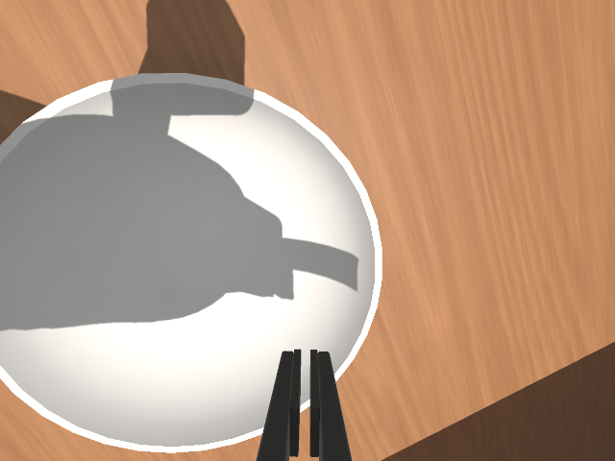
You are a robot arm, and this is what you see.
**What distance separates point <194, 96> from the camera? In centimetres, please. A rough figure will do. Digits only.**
12

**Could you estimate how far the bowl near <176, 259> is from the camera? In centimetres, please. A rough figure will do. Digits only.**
16

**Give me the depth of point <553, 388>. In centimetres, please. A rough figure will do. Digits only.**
140

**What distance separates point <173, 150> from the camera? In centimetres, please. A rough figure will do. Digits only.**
14

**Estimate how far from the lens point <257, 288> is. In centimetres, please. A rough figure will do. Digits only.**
18

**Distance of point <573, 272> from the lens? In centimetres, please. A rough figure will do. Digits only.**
22

